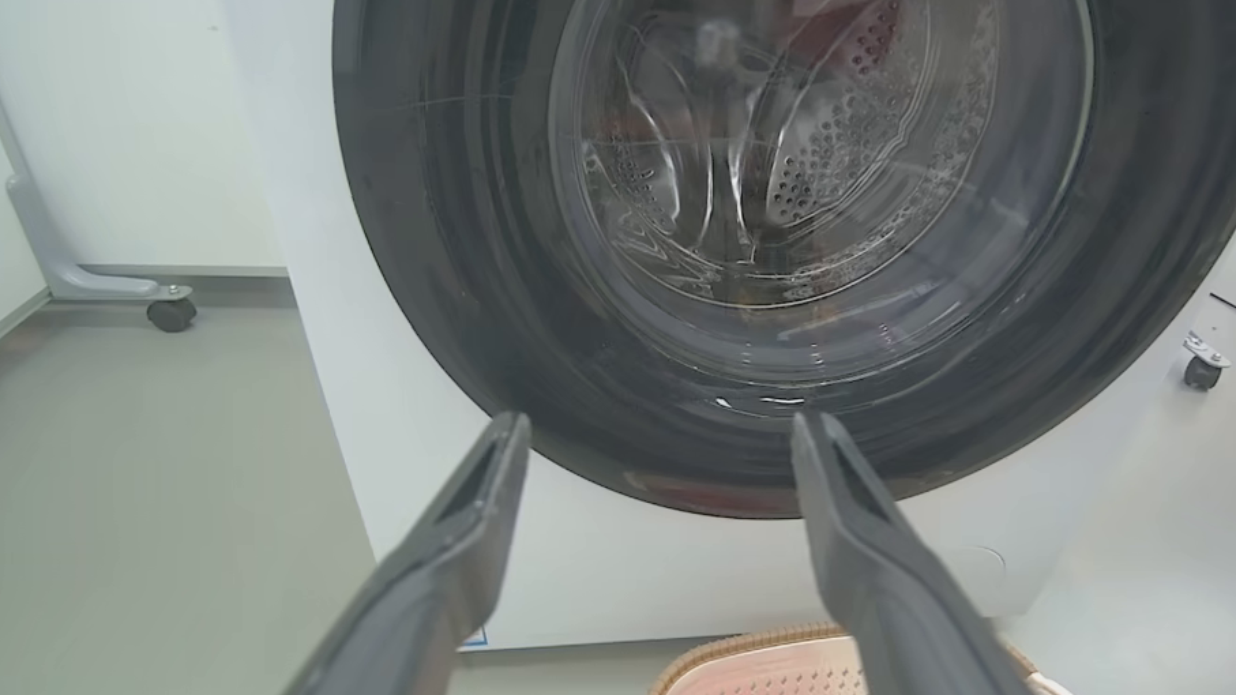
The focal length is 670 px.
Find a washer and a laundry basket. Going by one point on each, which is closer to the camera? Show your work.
Washer: pixel (731, 158), depth ≈ 40.7 cm
Laundry basket: pixel (748, 679), depth ≈ 49.9 cm
Depths: 40.7 < 49.9
Closer: washer
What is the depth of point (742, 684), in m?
0.499
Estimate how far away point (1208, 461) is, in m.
0.989
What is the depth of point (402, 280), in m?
0.370
